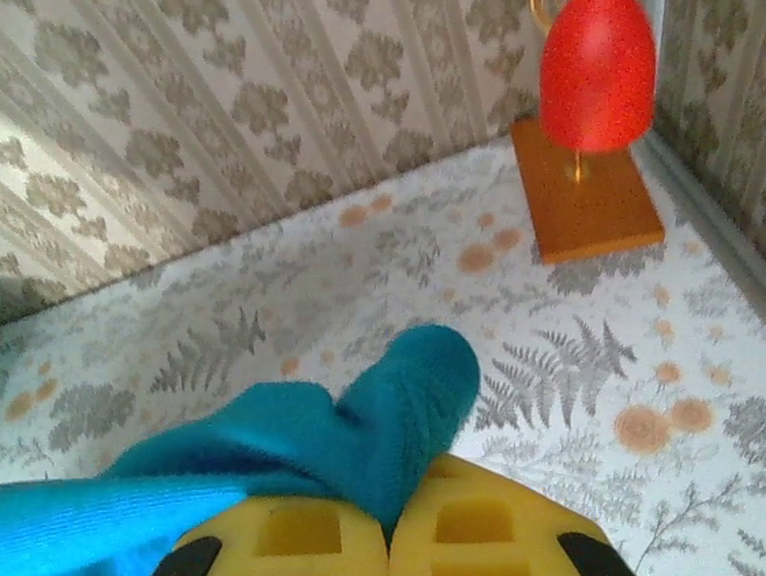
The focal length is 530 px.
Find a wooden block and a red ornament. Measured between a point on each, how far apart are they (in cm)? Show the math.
Wooden block: pixel (603, 213), depth ≈ 55.0 cm
Red ornament: pixel (600, 49), depth ≈ 33.9 cm
Difference in the image plane ≈ 12.1 cm
Depth difference = 55.0 − 33.9 = 21.1 cm
Total distance = √(difference in the image plane² + depth difference²) = √(12.1² + 21.1²) = 24.3 cm
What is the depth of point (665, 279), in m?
0.504
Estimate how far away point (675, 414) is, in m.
0.436
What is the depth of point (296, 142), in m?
0.653
